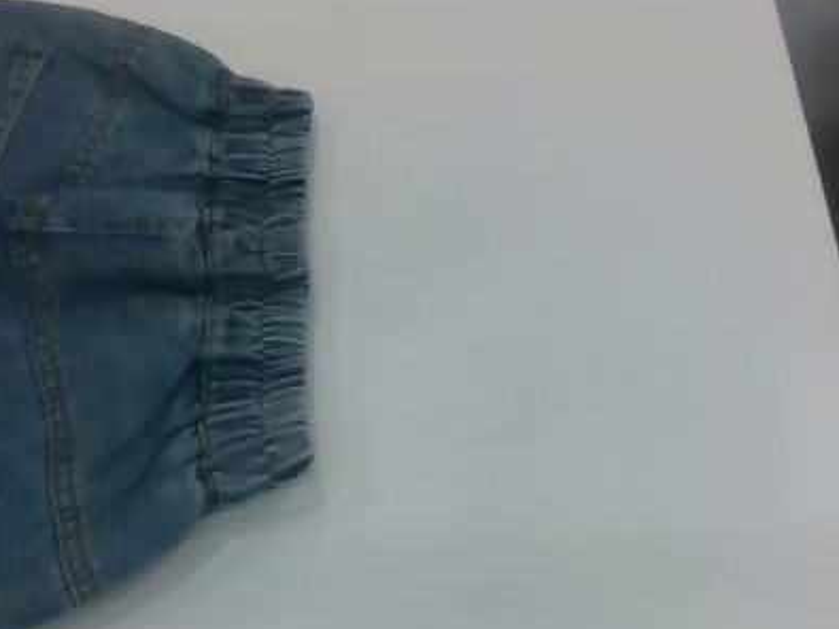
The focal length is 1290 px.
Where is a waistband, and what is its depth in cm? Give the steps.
Location: (255, 436)
Opposite edges: (210, 292), (307, 294)
Size in pixels = √((307 − 210)² + (294 − 292)²) = 97 px
True size ≈ 3.9 cm
Distance = focal length × true size / size in pixels = 1290 × 3.9 / 97 = 51.9 cm
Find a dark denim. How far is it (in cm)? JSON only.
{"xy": [13, 281], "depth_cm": 52.4}
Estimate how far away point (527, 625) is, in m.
0.45
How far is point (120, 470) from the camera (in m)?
0.48
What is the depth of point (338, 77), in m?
0.61
